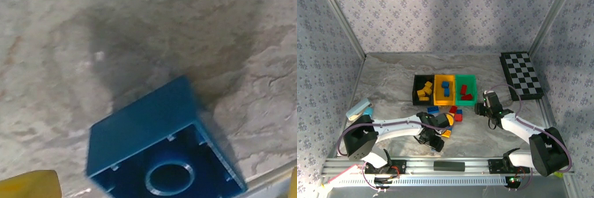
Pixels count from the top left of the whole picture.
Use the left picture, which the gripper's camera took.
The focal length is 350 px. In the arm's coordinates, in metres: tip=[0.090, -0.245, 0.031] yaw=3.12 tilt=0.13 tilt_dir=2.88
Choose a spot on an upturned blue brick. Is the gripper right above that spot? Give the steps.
Upturned blue brick: pixel (162, 169)
Going straight down, the gripper lands at: (171, 180)
Offset right in the picture: about -0.002 m
Offset up in the picture: about 0.001 m
Picture right, in the arm's axes = (cos(yaw), sin(yaw)) = (cos(3.12), sin(3.12)) = (-1.000, 0.022)
Picture up, in the arm's axes = (-sin(yaw), cos(yaw)) = (-0.022, -1.000)
Move = offset right * picture right + offset up * picture up = -0.002 * (-1.000, 0.022) + 0.001 * (-0.022, -1.000) = (0.002, -0.001) m
Target = tip + move = (0.090, -0.245) + (0.002, -0.001) = (0.092, -0.246) m
Length of the move = sqrt(0.002^2 + (-0.001)^2) = 0.002 m
Lined up (within 0.02 m)? 0.002 < 0.02, so yes
